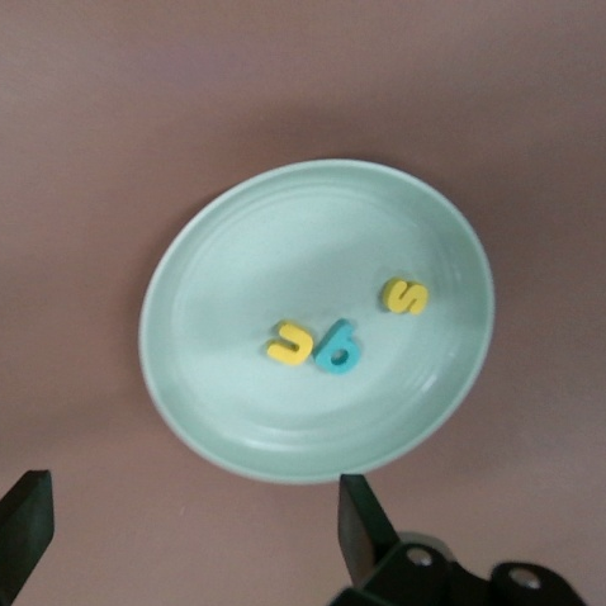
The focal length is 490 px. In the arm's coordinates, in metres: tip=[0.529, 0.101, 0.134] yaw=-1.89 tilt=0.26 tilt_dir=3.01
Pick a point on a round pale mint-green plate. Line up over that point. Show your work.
Round pale mint-green plate: pixel (204, 317)
Going straight down, the gripper lands at: (200, 324)
Offset right in the image ≈ 0.003 m
Offset up in the image ≈ 0.004 m
Image right, in the arm's axes = (cos(yaw), sin(yaw)) = (cos(-1.89), sin(-1.89)) = (-0.314, -0.949)
Image up, in the arm's axes = (-sin(yaw), cos(yaw)) = (0.949, -0.314)
Move = offset right × image right + offset up × image up = 0.003 × (-0.314, -0.949) + 0.004 × (0.949, -0.314) = (0.003, -0.004) m
Target = tip + move = (0.529, 0.101) + (0.003, -0.004) = (0.532, 0.097) m
Length of the move = √(0.003² + (-0.004)²) = 0.005 m
Lined up already (within 0.02 m)? 0.005 < 0.02, so yes
